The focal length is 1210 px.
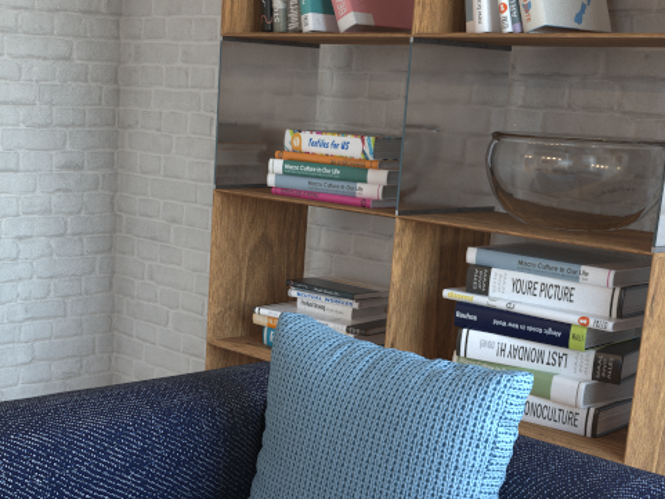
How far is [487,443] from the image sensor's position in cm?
186

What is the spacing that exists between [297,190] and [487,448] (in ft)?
4.73

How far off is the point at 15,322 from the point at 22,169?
52cm

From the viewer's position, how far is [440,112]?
2922mm

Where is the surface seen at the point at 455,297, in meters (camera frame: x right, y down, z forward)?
(0.28, 0.11, 2.82)

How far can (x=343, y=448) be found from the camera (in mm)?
1966

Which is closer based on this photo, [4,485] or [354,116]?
[4,485]

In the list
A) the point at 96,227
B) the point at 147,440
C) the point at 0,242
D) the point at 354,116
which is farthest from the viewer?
the point at 96,227

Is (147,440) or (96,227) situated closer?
(147,440)

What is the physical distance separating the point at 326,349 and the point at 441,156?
0.98m

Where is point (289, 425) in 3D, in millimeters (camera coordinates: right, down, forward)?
(-73, 302, 2067)

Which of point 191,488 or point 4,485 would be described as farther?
point 191,488

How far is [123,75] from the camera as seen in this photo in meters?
4.26

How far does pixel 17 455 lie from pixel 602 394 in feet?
4.33

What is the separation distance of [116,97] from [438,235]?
1.71 m

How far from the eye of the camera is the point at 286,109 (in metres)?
3.47

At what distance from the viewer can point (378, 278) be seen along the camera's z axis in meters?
3.47

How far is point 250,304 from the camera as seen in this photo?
3463 mm

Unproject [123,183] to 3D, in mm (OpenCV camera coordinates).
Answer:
(-740, -234, 4293)

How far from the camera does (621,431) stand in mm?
2688

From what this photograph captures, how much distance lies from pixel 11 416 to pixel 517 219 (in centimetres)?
127

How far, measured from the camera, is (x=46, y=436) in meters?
1.99

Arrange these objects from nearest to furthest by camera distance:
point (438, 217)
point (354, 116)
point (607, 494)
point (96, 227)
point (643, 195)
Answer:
point (607, 494), point (643, 195), point (438, 217), point (354, 116), point (96, 227)
